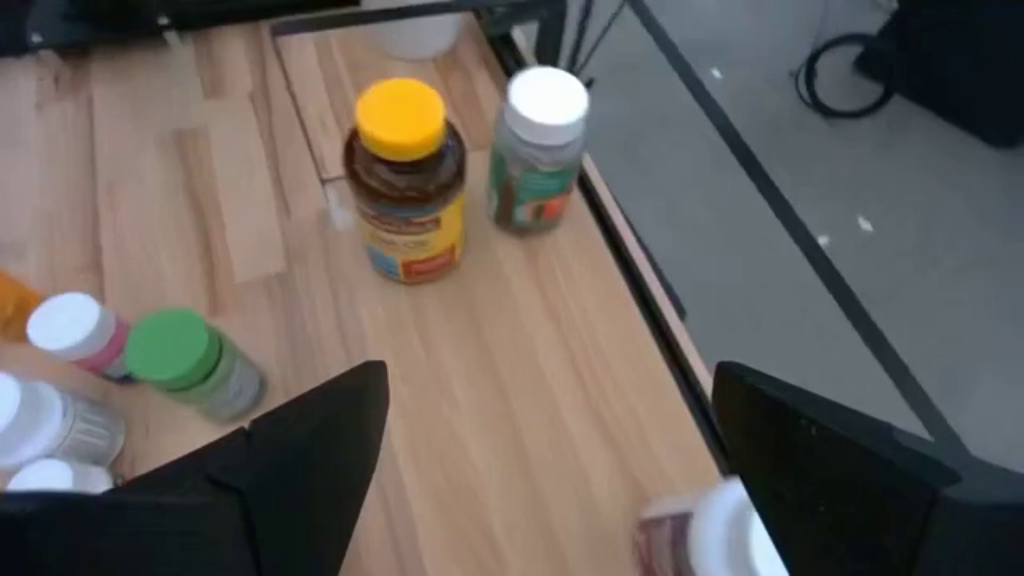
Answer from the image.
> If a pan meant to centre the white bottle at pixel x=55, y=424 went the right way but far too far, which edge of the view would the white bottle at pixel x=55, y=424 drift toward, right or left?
Right.
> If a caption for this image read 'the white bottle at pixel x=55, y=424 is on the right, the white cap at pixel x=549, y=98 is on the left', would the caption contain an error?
Yes.
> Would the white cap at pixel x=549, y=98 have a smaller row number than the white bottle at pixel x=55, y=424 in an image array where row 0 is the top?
Yes.
